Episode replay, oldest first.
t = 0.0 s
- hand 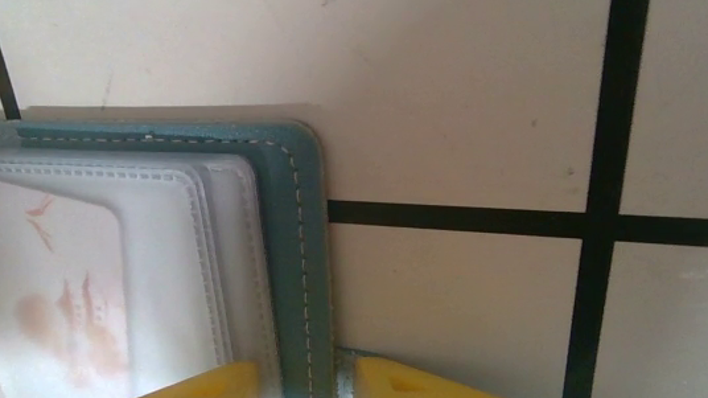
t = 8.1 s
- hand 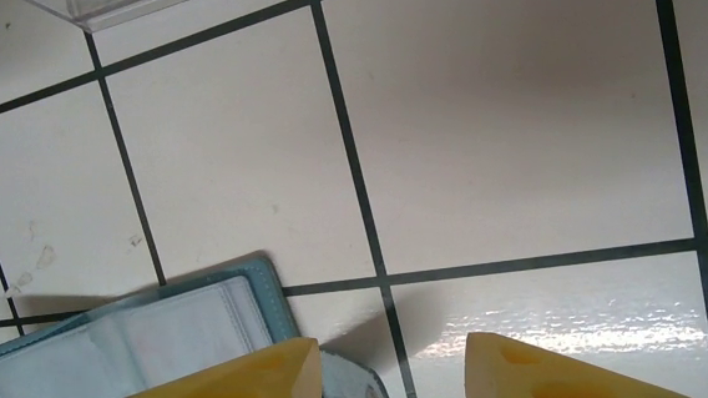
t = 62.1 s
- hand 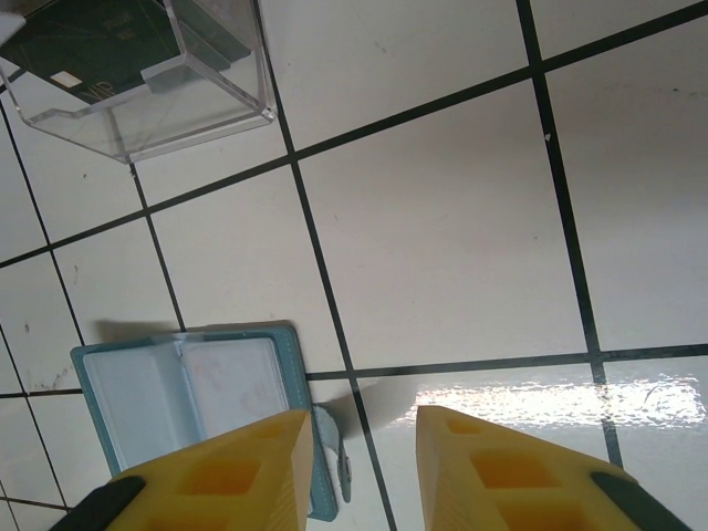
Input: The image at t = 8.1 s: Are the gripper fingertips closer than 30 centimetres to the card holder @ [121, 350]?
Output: yes
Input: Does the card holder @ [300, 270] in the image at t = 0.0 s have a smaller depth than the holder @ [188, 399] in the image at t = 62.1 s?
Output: yes
